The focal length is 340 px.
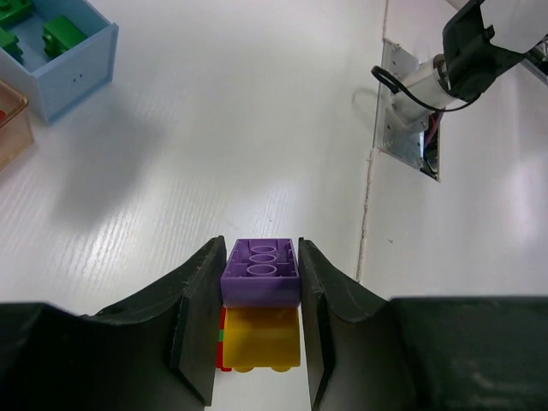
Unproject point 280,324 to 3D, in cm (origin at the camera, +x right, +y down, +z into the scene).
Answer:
(0.1, 4.8, 13.5)

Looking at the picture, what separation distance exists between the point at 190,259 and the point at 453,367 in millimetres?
98

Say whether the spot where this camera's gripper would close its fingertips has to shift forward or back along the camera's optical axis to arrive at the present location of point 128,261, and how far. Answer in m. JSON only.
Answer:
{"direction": "forward", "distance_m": 0.134}

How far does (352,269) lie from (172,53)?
1.017ft

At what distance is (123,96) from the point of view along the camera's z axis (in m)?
0.316

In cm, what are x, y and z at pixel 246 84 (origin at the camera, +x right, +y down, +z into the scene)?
(-3.6, -14.0, 38.5)

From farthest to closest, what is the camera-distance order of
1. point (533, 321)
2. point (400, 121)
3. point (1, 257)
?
1. point (400, 121)
2. point (1, 257)
3. point (533, 321)

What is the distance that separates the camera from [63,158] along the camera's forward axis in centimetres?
27.9

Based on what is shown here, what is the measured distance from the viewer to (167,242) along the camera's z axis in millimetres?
302

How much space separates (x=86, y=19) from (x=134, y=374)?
11.68 inches

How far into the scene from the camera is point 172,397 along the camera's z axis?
7.4cm

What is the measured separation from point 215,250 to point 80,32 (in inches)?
10.16

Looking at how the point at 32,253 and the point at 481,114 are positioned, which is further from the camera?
the point at 481,114

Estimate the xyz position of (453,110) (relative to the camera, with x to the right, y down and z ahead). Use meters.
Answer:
(0.249, -0.135, 0.470)

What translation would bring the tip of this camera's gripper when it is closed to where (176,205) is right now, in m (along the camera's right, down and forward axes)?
(-0.087, -0.019, 0.165)

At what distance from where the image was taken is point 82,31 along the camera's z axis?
0.896 ft

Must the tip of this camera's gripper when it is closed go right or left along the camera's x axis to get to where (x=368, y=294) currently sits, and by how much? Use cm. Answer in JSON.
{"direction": "right", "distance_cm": 3.0}

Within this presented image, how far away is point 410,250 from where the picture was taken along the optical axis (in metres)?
0.440

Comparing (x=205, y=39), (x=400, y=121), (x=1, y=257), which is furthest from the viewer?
(x=400, y=121)

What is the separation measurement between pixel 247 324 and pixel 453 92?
41.0 cm

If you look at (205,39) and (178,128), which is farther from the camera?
(205,39)

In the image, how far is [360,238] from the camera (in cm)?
41.0

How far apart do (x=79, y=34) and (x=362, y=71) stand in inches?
14.30

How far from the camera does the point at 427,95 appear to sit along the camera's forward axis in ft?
1.461

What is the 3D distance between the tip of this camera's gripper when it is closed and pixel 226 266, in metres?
0.019

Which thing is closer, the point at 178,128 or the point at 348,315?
the point at 348,315

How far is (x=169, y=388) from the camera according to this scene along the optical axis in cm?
7.1
